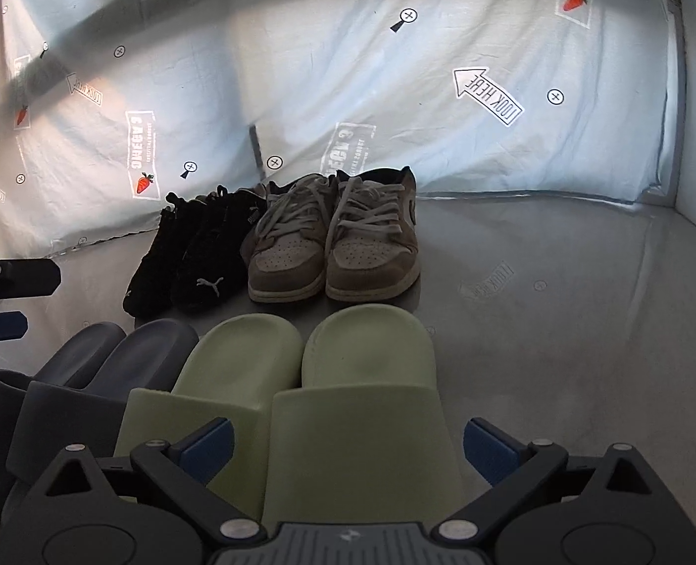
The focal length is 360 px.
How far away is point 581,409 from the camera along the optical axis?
0.205 metres

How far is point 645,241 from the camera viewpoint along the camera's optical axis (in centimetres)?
42.2

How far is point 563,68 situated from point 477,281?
0.449 meters

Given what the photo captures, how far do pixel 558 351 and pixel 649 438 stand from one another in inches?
4.12

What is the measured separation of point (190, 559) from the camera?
0.042 m

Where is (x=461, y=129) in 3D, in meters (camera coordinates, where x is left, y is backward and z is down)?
(-0.183, -0.556, -0.256)

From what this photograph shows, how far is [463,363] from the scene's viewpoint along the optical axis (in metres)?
0.262

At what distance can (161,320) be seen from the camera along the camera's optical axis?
319 millimetres

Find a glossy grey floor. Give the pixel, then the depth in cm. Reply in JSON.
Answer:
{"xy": [571, 321], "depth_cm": 28.8}

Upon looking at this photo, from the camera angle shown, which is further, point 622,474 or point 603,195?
point 603,195

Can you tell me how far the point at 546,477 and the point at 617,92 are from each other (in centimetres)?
71.9

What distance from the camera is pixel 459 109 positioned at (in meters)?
0.546

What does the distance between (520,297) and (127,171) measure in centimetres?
81.8

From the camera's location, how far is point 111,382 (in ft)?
0.858

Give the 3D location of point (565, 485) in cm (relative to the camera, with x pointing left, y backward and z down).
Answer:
(-5.4, -7.0, 4.8)

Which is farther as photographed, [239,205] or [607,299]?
[239,205]

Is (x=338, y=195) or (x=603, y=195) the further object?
(x=603, y=195)

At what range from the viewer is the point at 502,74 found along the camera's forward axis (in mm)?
498
